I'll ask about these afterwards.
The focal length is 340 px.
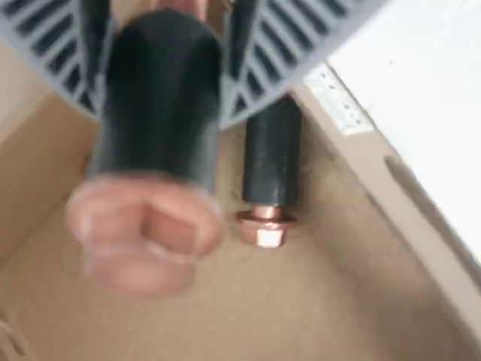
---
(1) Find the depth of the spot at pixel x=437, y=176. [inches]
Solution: 12.0
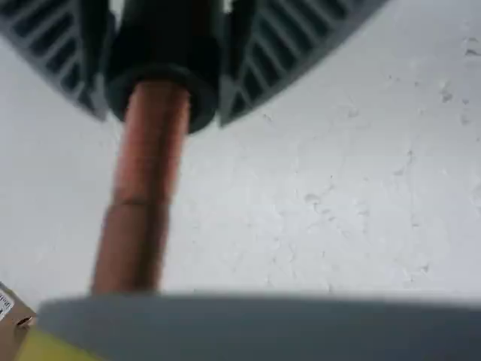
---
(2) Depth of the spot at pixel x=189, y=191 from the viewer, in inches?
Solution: 11.9
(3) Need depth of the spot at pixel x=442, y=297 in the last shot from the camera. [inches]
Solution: 10.1
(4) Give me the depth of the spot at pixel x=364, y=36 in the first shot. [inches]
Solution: 13.3
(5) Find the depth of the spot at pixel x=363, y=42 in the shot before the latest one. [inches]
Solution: 13.1
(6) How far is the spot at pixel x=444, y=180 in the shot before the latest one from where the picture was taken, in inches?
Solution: 12.0
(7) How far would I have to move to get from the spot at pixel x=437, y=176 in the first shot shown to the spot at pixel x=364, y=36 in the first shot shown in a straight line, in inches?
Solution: 6.0
